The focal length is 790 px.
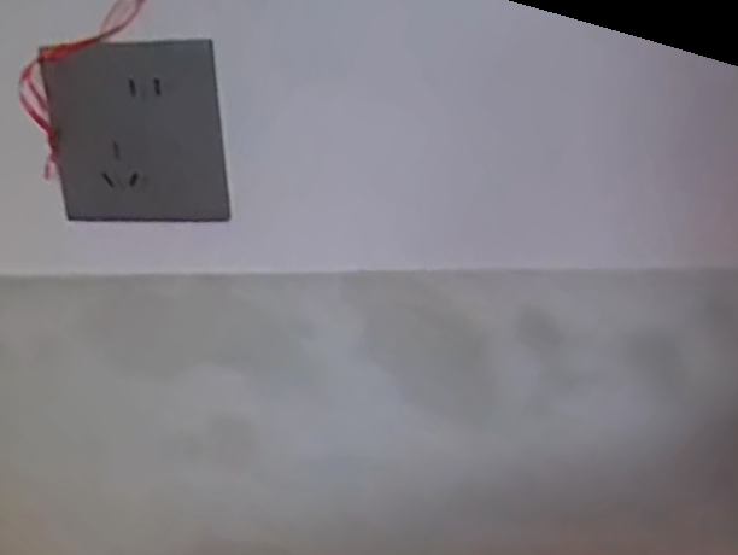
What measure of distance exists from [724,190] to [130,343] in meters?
0.304

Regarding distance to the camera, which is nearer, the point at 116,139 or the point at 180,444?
the point at 116,139

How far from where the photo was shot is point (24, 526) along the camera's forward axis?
1.630 ft

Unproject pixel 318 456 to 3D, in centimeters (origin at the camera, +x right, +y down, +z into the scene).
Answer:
(-2.8, 10.0, 44.3)

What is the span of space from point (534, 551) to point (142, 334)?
246mm

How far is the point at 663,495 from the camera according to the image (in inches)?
16.22

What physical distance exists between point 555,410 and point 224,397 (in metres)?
0.178

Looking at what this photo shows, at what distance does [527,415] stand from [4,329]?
29.4 cm

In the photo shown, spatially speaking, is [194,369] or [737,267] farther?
[194,369]

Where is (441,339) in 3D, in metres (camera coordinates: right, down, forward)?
(0.038, 0.032, 0.411)

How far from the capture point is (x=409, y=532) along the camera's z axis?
0.454 m

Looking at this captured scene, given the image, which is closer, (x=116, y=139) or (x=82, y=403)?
(x=116, y=139)

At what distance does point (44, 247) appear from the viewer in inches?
16.69

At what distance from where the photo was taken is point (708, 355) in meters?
0.397

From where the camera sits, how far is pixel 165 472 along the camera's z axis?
461mm

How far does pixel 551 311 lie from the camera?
394mm

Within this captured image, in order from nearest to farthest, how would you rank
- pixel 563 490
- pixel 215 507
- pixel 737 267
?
pixel 737 267 → pixel 563 490 → pixel 215 507

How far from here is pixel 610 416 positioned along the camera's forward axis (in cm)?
40.9

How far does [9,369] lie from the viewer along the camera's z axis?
0.455 meters

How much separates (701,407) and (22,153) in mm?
373

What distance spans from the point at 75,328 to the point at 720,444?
35.0cm

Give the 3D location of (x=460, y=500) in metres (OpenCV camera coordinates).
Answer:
(0.050, 0.123, 0.437)

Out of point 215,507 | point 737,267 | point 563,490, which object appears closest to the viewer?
point 737,267
